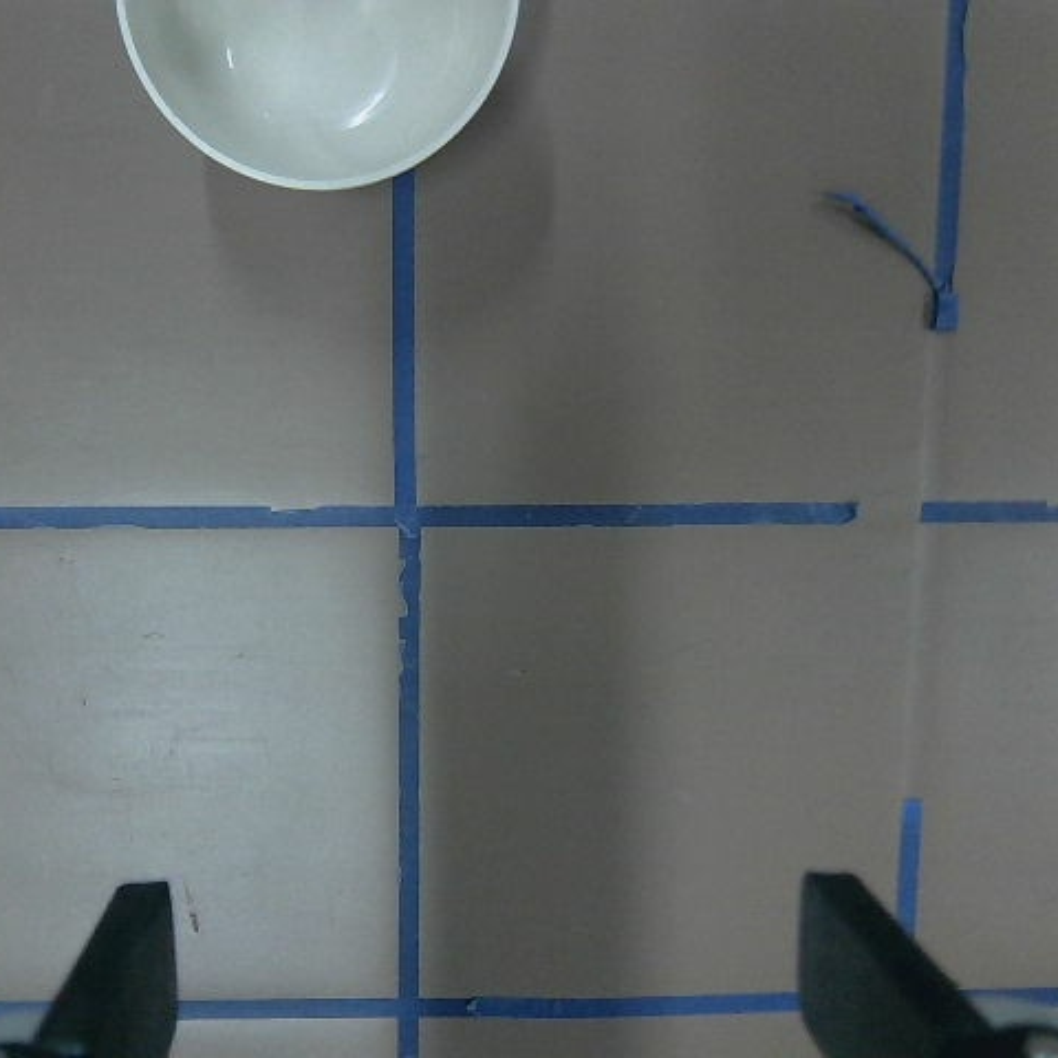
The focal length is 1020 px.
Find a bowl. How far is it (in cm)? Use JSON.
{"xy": [303, 93], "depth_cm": 43.4}
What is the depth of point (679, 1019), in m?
0.496
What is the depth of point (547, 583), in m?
0.471
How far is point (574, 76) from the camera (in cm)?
44.5
